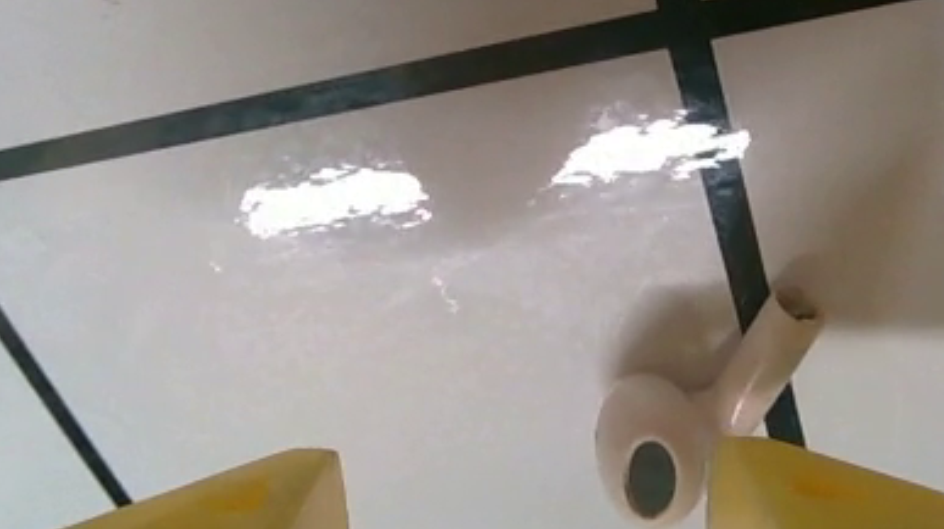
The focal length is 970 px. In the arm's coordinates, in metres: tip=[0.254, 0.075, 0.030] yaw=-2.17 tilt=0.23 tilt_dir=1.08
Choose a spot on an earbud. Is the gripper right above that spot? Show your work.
Earbud: pixel (657, 432)
Spot straight below the gripper: (563, 350)
Error right in the image ≈ 0.012 m
Error up in the image ≈ -0.002 m
Image right, in the arm's axes = (cos(yaw), sin(yaw)) = (cos(-2.17), sin(-2.17)) = (-0.564, -0.826)
Image up, in the arm's axes = (-sin(yaw), cos(yaw)) = (0.826, -0.564)
Move = error right × image right + error up × image up = 0.012 × (-0.564, -0.826) + (-0.002) × (0.826, -0.564) = (-0.008, -0.009) m
Goal = tip + move = (0.254, 0.075) + (-0.008, -0.009) = (0.246, 0.066) m
Length of the move = √((-0.008)² + (-0.009)²) = 0.012 m
Lined up (within 0.02 m)? 0.012 < 0.02, so yes
